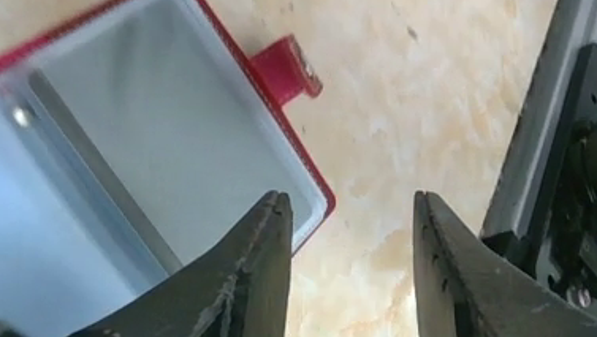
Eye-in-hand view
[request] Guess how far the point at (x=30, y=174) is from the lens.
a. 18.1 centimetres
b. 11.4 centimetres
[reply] a.
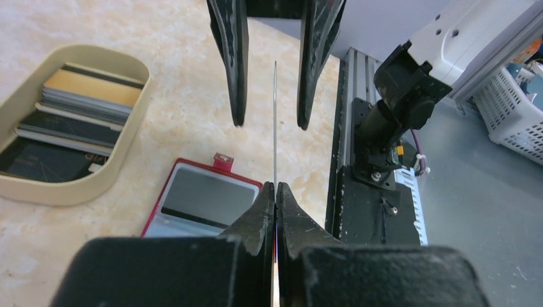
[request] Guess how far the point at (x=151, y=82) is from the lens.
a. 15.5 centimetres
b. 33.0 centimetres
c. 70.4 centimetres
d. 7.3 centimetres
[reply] b.
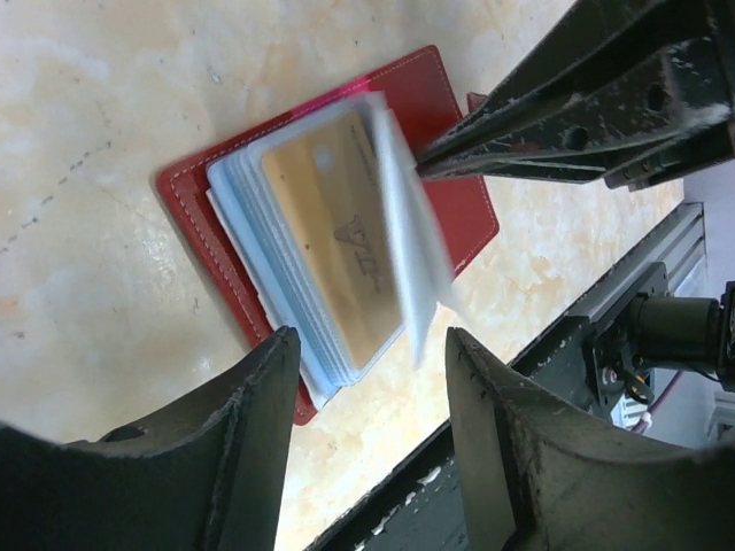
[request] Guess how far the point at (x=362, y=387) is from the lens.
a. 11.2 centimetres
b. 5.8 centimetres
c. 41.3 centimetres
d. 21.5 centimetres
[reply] d.
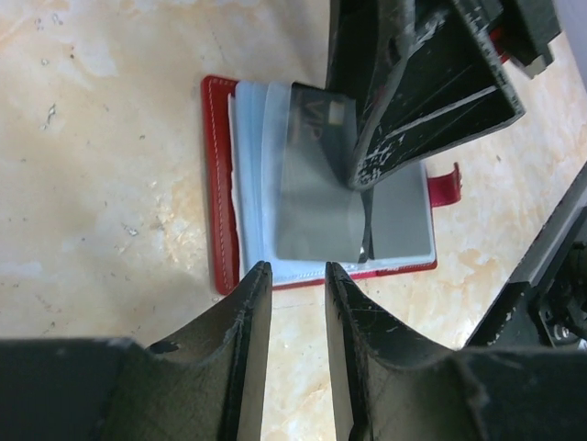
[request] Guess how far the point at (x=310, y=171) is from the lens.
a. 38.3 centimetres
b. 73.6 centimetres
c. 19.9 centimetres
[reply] c.
